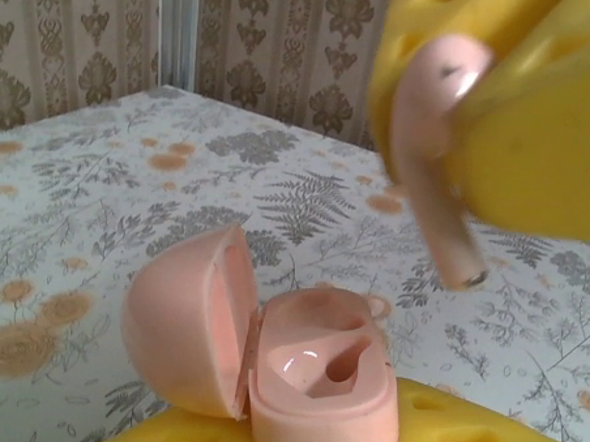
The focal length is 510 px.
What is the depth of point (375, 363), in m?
0.073
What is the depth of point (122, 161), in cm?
53.4
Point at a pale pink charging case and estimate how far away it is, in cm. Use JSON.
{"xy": [300, 363], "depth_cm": 7.7}
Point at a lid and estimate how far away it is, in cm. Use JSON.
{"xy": [189, 313], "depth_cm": 6.3}
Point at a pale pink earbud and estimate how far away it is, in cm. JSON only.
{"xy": [450, 63], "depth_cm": 6.0}
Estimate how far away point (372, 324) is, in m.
0.086
